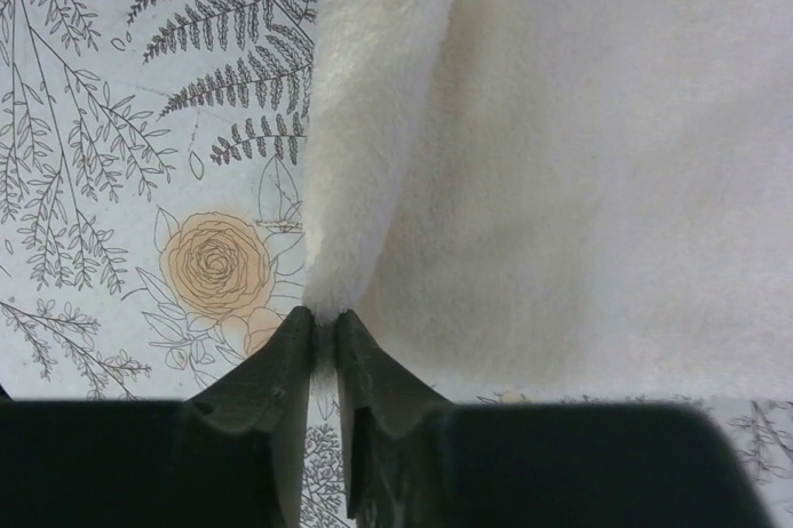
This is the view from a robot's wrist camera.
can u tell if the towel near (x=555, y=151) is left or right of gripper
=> Right
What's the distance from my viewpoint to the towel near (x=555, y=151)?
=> 143 mm
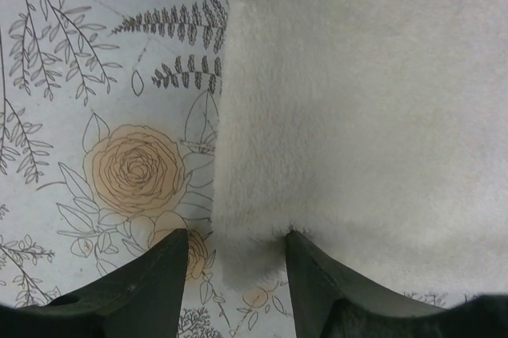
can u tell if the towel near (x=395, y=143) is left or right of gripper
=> Right
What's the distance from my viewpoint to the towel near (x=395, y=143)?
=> 146 mm
